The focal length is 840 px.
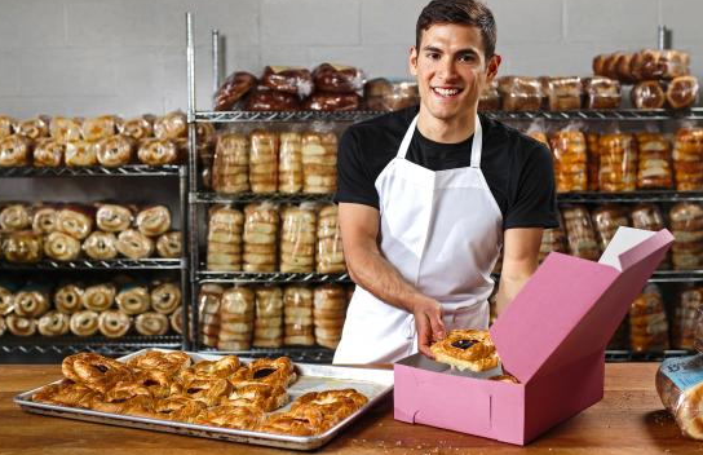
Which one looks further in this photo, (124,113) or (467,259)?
(124,113)

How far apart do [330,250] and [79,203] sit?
124 centimetres

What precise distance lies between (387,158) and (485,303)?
55 cm

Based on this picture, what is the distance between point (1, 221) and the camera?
3930 mm

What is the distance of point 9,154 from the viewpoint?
3.78m

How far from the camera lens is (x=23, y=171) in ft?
12.5

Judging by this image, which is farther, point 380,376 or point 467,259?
point 467,259

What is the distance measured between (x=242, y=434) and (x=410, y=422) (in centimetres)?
32

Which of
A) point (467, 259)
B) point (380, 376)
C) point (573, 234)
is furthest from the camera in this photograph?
point (573, 234)

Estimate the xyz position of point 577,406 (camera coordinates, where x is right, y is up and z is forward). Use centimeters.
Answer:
(42, -33, 157)

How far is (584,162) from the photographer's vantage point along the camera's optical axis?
12.0 feet

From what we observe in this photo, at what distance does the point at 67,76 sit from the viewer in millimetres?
4212

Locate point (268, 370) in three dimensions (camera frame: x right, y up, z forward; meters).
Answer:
(-0.18, -0.30, 1.79)

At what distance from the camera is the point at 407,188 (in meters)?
2.43

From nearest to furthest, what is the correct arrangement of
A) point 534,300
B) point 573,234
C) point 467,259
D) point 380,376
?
point 534,300
point 380,376
point 467,259
point 573,234

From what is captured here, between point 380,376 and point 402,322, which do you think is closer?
point 380,376

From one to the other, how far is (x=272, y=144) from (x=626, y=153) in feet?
5.13

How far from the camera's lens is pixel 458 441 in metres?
1.46

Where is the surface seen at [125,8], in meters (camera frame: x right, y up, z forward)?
(-1.12, 1.08, 4.16)

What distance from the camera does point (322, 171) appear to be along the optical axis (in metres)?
3.72

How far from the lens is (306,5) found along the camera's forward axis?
13.5 feet

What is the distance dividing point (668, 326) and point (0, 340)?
3.09 meters

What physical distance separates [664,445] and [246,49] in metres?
3.15
